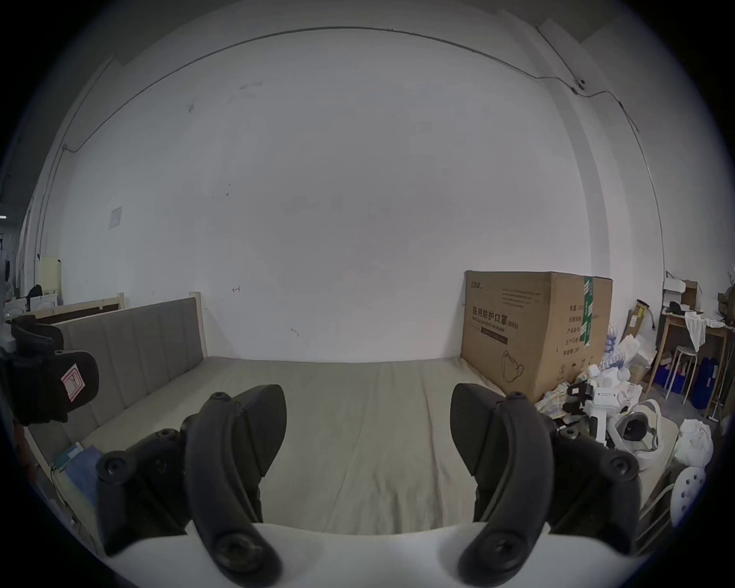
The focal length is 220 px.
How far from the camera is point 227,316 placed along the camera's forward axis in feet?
3.425

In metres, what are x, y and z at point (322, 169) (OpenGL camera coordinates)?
(-0.235, 0.652, -1.003)

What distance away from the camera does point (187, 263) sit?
992 millimetres

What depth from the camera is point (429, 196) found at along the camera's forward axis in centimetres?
105.0

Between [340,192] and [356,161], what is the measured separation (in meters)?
0.198

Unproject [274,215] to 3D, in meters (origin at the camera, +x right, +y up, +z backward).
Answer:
(-0.481, 0.410, -1.014)

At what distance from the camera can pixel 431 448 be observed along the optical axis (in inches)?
18.64

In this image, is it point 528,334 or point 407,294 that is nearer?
point 528,334

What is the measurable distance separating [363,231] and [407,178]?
37.8 cm

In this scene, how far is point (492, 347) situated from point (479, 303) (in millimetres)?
232

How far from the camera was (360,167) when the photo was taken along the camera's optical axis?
3.326 feet

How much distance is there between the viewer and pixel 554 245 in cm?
111.1

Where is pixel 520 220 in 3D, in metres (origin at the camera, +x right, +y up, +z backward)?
(0.949, 0.460, -1.083)

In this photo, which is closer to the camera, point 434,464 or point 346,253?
point 434,464

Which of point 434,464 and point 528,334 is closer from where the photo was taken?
point 434,464

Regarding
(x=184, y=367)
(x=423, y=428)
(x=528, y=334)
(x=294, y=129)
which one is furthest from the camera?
(x=294, y=129)

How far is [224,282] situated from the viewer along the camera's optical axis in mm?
1027

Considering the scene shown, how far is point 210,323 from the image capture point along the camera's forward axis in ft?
3.401

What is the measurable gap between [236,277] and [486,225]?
1.418m

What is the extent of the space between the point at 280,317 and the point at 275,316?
0.100 feet

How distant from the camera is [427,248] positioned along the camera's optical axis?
3.561 ft

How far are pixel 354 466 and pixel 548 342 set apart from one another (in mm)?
697

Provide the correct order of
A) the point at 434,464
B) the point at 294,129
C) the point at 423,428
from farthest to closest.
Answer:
the point at 294,129 → the point at 423,428 → the point at 434,464
